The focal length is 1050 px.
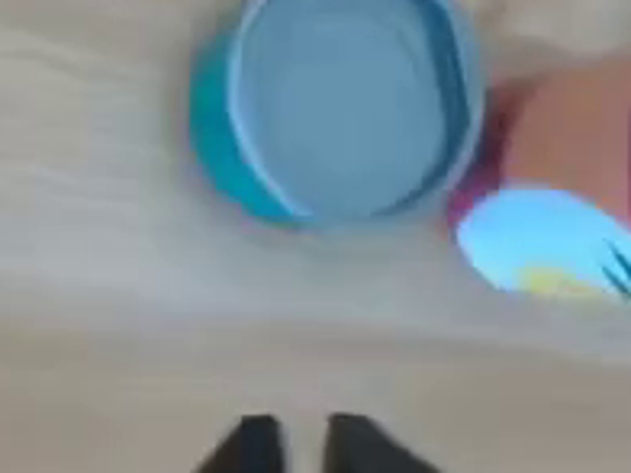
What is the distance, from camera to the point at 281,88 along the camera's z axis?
0.237 meters

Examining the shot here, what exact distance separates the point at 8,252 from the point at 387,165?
0.090 meters

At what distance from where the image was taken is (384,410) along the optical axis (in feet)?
0.909

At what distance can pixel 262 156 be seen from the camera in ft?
0.761

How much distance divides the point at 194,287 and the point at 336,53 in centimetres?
6.6

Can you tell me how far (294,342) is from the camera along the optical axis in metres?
0.267

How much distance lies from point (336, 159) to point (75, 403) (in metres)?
0.084

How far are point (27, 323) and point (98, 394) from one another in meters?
0.024

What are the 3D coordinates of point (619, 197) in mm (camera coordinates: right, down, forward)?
(61, -8, 221)

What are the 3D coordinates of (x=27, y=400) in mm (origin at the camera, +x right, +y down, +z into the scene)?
(-68, 39, 240)

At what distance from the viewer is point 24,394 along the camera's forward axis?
23.9 cm

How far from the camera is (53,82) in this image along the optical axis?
0.242 meters

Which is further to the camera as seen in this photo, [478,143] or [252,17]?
[478,143]

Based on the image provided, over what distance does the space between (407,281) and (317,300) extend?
0.085 ft

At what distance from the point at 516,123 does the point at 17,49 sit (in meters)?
0.119

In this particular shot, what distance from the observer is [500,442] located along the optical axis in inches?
11.45

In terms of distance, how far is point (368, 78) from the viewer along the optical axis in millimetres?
246

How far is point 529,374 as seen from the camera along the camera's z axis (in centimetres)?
29.4

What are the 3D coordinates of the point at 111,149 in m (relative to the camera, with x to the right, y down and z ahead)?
(-0.049, -0.021, 0.248)
